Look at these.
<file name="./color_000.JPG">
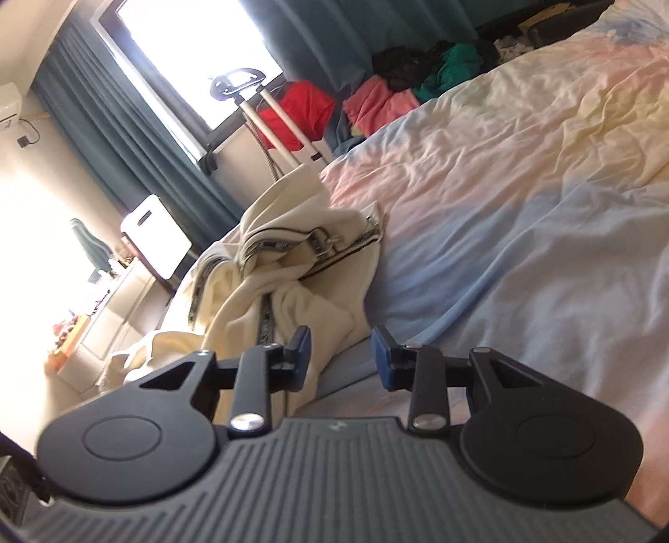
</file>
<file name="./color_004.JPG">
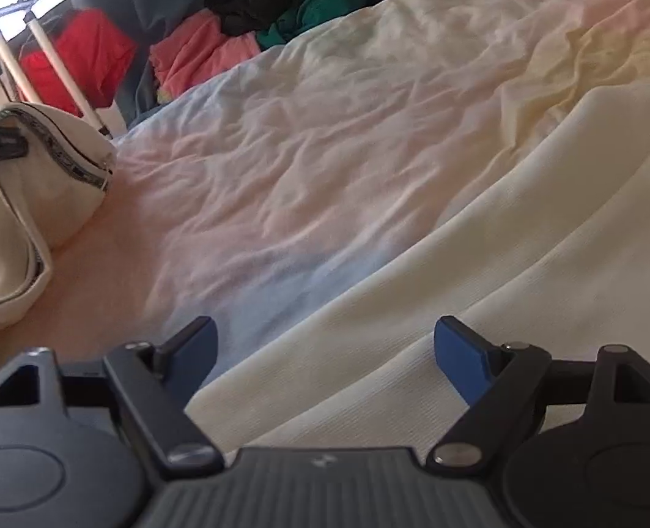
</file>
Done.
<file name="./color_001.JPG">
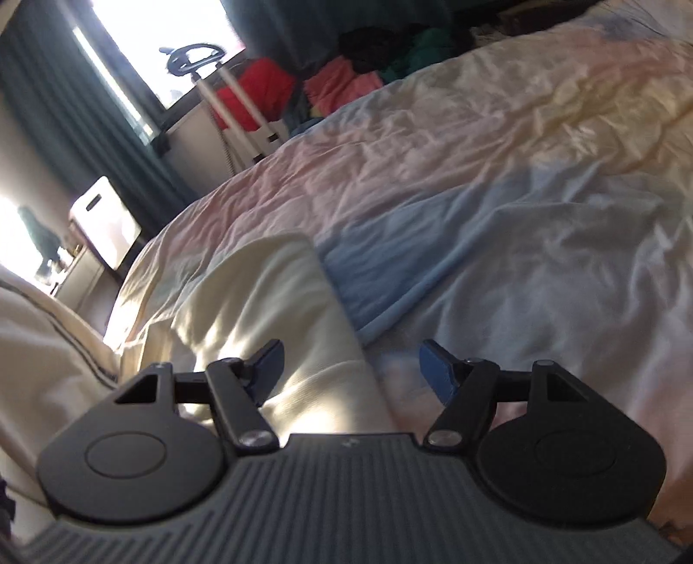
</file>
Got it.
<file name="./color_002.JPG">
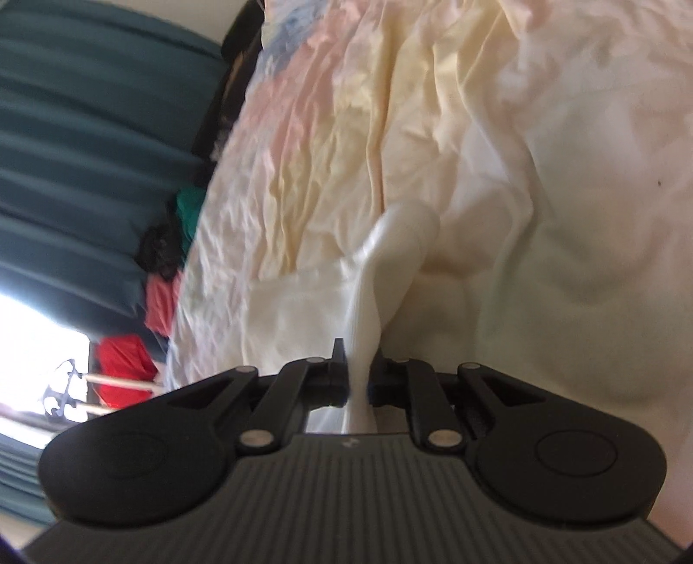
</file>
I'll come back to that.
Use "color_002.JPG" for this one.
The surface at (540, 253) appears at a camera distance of 13 cm.
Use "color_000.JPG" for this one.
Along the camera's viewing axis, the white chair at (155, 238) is 130 cm out.
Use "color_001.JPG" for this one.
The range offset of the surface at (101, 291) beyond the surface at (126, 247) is 21 cm.
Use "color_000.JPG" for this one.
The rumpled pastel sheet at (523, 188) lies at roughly 30 cm from the camera.
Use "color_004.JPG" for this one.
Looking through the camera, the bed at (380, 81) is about 41 cm away.
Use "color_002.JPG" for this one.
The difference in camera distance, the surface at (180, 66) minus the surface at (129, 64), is 18 cm.
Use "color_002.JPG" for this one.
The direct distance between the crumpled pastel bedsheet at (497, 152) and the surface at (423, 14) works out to 19 cm.
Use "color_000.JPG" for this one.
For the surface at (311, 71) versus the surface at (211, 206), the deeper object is the surface at (211, 206).
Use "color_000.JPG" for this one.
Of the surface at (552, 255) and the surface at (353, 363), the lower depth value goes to the surface at (552, 255).
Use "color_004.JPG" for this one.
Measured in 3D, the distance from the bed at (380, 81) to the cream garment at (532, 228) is 26 cm.
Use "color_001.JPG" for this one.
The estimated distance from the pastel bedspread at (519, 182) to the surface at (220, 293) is 32 cm.
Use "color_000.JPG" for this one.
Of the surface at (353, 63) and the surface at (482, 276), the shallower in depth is the surface at (482, 276).
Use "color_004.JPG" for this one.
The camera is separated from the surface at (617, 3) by 35 cm.
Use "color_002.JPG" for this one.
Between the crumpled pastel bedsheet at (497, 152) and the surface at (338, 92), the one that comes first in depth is the crumpled pastel bedsheet at (497, 152).
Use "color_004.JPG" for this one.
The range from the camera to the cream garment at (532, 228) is 20 cm.
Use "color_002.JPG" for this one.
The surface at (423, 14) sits 22 cm from the camera.
